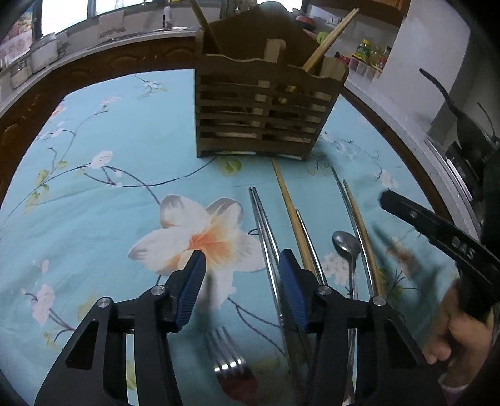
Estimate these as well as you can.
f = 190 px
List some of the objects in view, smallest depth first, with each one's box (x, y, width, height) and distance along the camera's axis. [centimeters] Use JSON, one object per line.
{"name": "wooden chopstick", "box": [343, 179, 42, 118], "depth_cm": 14.8}
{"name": "metal chopstick", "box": [295, 209, 33, 76], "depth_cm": 15.3}
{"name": "wooden chopstick", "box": [271, 159, 44, 116], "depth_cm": 15.5}
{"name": "brown utensil basket", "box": [195, 46, 152, 114], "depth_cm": 16.7}
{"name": "metal spoon", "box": [332, 231, 29, 172], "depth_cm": 17.0}

